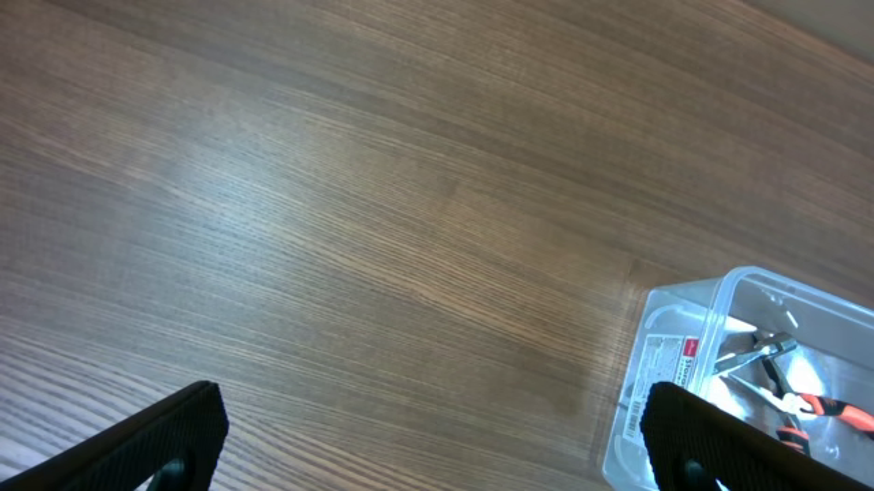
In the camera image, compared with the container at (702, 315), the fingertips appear lower.
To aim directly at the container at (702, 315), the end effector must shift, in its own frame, down.
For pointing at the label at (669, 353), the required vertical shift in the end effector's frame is down.
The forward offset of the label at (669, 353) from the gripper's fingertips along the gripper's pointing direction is 17.1cm.
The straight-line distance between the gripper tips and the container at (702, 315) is 25.6cm.
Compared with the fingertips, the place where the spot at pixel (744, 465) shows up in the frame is lower.
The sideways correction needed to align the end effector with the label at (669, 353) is 16.1cm right.
